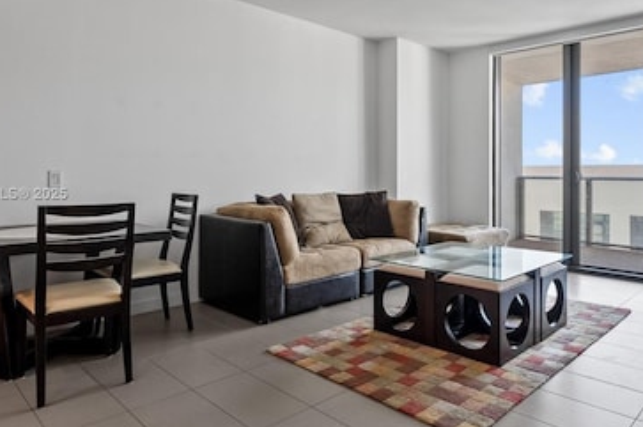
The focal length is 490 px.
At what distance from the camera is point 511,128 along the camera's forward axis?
5683 mm

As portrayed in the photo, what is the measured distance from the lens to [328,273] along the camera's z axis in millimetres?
3926

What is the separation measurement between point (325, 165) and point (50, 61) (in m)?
2.42

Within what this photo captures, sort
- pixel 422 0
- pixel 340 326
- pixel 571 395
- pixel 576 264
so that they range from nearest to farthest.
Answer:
pixel 571 395
pixel 340 326
pixel 422 0
pixel 576 264

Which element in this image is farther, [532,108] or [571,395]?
[532,108]

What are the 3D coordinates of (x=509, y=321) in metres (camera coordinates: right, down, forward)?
(1.29, 0.74, 3.24)

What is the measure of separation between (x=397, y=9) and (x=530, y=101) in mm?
2128

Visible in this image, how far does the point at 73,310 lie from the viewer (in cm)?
266

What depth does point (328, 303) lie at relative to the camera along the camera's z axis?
399cm

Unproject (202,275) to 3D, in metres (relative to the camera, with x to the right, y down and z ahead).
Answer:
(-0.92, 0.50, 4.28)

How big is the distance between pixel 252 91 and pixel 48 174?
1694mm

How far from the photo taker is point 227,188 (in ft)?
14.6

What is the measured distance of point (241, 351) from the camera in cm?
311

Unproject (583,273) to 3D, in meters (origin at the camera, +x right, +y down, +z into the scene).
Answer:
(2.71, 0.62, 4.74)

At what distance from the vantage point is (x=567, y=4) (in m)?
3.94

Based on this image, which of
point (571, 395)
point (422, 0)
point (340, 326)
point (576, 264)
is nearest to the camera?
point (571, 395)

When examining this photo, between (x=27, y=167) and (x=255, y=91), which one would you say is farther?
(x=255, y=91)

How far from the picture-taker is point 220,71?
4.33 metres

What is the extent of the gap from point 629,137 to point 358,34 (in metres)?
3.02

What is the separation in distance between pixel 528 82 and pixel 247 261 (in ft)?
12.9

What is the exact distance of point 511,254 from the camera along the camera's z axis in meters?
3.50

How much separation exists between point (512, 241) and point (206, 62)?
393 centimetres
